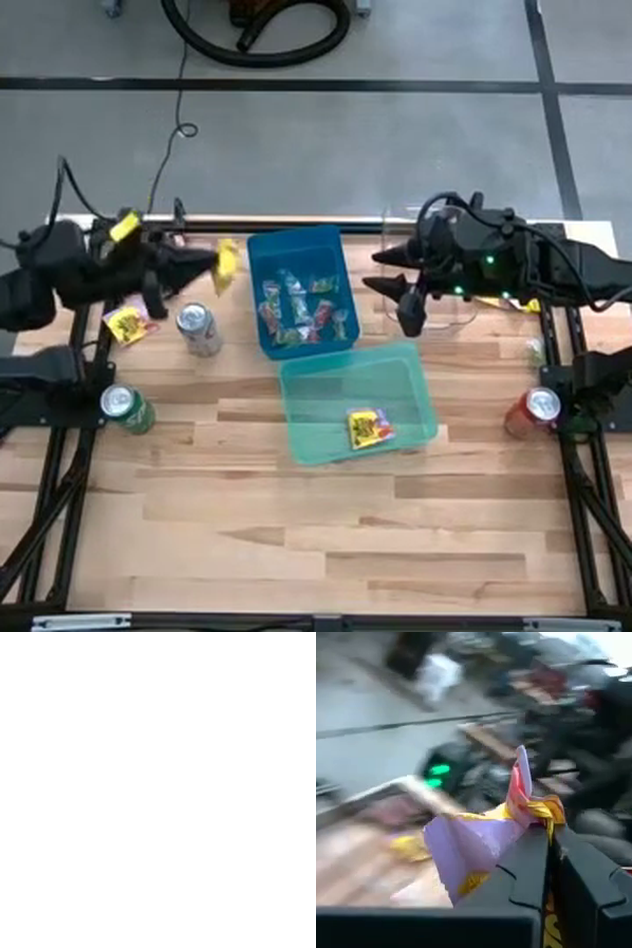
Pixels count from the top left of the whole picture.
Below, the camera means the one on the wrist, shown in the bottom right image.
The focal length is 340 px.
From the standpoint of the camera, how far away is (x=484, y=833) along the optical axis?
11.0 cm

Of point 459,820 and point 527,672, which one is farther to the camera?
point 527,672

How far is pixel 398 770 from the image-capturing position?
306.4cm

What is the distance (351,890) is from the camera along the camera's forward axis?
1.811 feet

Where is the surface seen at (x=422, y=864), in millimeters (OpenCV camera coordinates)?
(-97, 143, 687)

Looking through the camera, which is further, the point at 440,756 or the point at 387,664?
the point at 387,664

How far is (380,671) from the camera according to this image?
5.399 m

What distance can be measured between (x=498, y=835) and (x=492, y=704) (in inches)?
203.24

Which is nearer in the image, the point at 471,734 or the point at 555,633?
the point at 471,734

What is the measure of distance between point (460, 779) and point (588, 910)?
6.757ft

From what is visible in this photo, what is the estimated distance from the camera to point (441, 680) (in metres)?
5.326

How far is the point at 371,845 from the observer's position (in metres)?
0.660

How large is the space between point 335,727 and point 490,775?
1.430m

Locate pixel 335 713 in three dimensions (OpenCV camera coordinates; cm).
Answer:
(-129.1, -73.2, 340.2)

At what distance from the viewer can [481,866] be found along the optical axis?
0.108 metres

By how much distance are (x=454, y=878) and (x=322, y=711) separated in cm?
353.6

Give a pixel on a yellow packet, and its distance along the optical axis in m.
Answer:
[486,837], 0.109 m

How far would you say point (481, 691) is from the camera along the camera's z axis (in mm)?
5131
